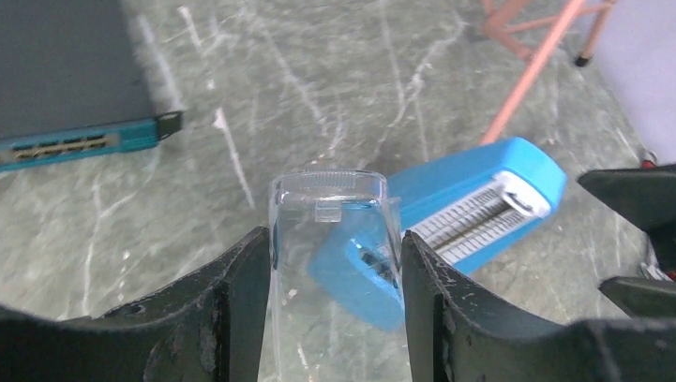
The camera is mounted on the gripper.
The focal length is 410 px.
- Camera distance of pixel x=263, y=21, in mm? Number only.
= 421
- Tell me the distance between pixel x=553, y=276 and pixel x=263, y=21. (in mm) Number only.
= 420
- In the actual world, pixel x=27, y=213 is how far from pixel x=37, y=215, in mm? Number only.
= 6
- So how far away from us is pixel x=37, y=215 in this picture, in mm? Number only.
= 293
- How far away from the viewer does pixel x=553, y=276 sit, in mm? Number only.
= 443
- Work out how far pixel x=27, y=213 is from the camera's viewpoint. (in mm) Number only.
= 291
